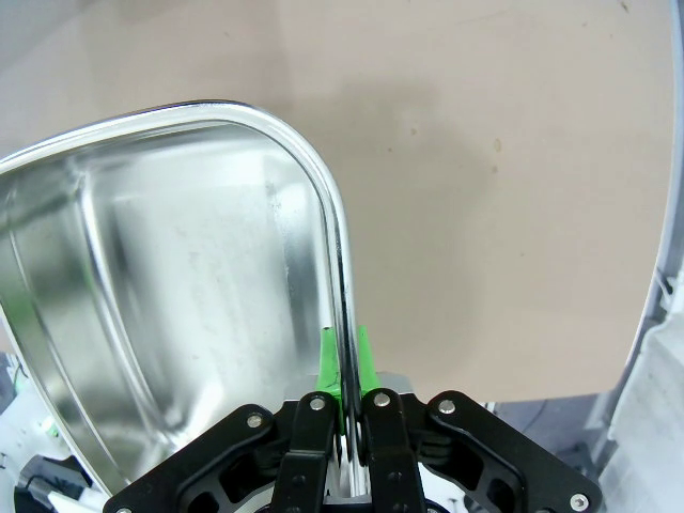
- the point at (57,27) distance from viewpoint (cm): 29.0
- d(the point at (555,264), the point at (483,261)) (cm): 8.0
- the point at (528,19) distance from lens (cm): 27.4
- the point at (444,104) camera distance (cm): 31.0
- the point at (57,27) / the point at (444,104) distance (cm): 43.5
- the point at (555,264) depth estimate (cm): 35.2
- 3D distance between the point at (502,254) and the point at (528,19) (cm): 22.8
